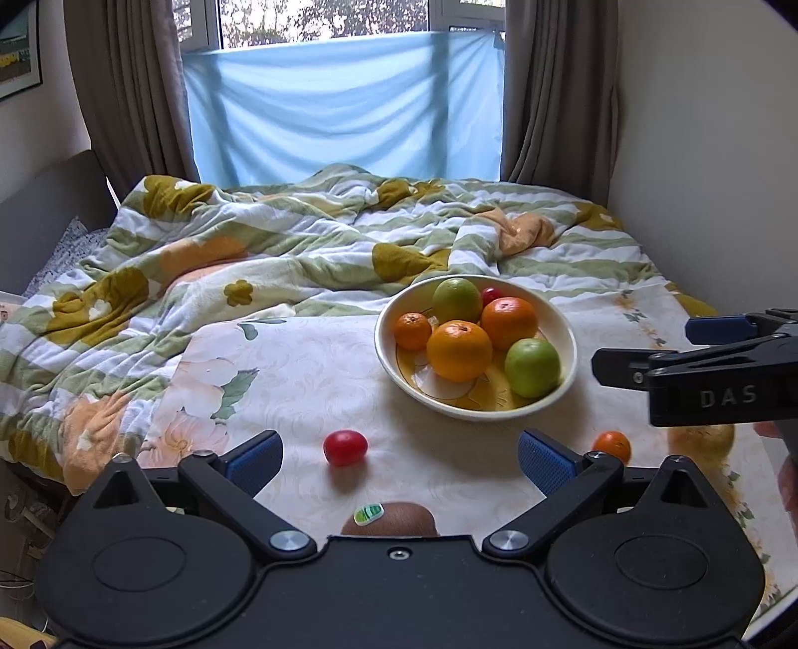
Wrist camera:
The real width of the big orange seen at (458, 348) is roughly 57 mm.
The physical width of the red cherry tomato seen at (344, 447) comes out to 34 mm.
